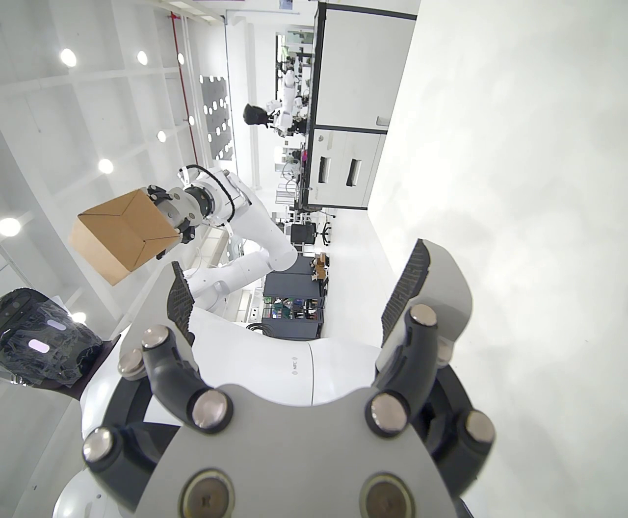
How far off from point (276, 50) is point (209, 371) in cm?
734.1

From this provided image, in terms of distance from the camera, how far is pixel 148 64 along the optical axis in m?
4.302

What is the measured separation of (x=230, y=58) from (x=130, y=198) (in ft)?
23.862

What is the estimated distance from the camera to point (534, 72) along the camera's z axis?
9.24 inches

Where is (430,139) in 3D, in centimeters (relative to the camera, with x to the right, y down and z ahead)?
(26.5, -22.8, 45.8)

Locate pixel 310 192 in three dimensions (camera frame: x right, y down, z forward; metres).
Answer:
(0.048, -0.275, 1.091)

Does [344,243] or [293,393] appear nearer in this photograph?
[293,393]

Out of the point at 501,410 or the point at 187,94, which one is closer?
the point at 501,410

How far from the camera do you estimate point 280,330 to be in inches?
193.92

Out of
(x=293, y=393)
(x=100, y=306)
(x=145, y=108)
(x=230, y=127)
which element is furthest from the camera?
(x=230, y=127)

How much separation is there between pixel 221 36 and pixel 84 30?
3.161 m

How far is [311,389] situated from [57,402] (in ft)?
15.624

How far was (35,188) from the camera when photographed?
3078mm

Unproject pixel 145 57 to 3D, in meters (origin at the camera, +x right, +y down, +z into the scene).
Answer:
(-2.831, -3.651, 4.198)

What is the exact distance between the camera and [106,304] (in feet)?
13.266

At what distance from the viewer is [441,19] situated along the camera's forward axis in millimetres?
416

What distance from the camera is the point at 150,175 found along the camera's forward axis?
4903mm

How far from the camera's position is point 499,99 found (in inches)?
11.36

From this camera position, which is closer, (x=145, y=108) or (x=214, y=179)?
(x=214, y=179)

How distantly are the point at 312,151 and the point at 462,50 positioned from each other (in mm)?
651

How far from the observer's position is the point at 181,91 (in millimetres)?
5406

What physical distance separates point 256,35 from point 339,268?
5934mm

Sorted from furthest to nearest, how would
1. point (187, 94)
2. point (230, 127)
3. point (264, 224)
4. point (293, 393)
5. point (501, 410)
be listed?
point (230, 127) > point (187, 94) > point (264, 224) > point (293, 393) > point (501, 410)
